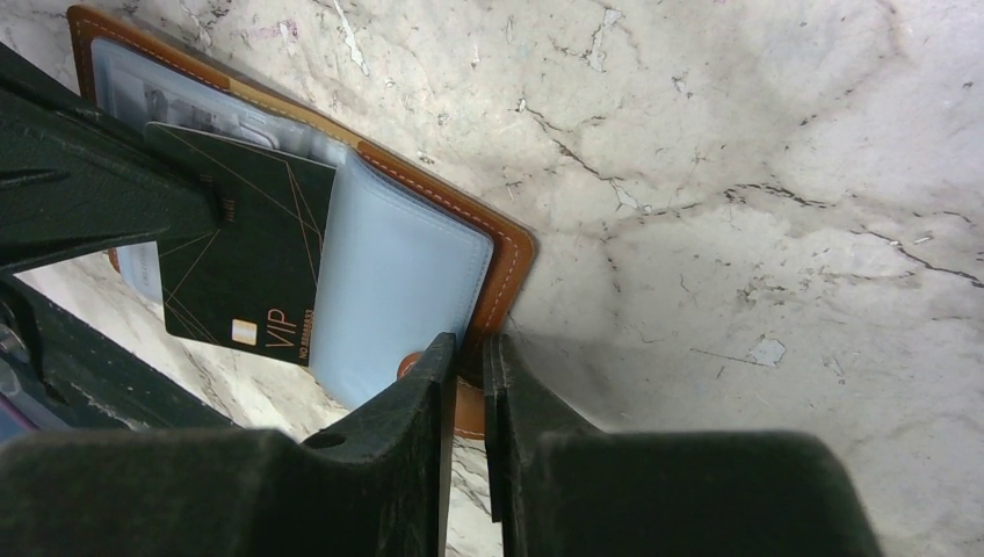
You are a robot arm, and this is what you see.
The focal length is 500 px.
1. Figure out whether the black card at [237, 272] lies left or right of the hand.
left
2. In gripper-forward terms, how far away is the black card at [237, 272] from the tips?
3.0 cm
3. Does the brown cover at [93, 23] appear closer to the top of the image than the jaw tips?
yes
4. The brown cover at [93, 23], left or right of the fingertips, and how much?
left: 12.0 cm
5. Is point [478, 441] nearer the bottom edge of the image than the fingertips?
yes
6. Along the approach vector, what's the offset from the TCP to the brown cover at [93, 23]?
8.4 cm
